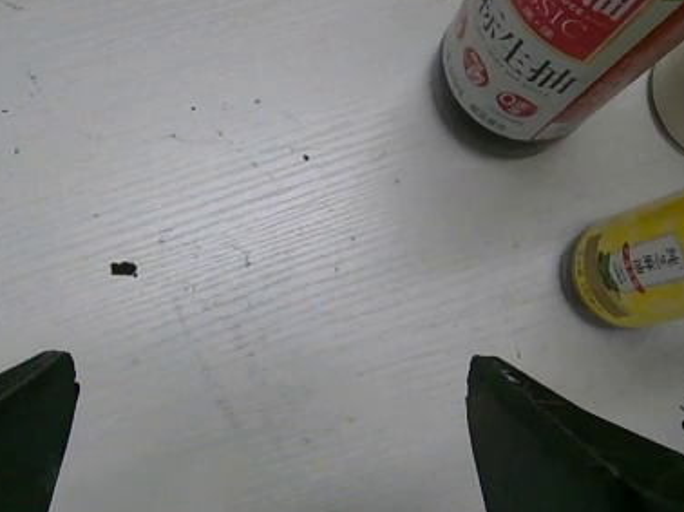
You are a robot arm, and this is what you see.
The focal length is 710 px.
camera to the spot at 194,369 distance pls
27.3 cm
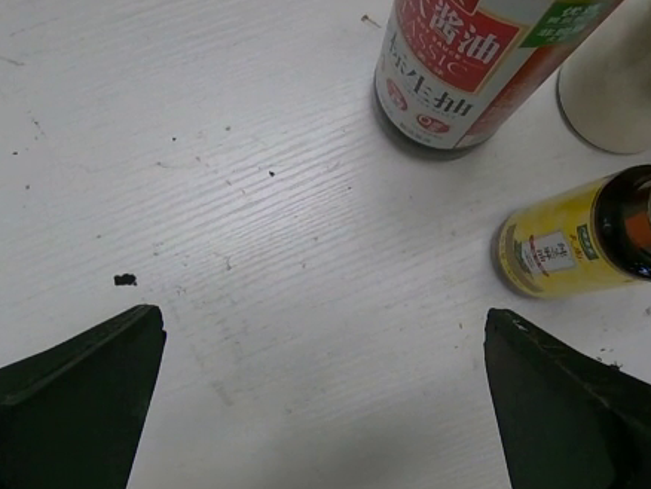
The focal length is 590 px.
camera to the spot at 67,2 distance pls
29.4 cm
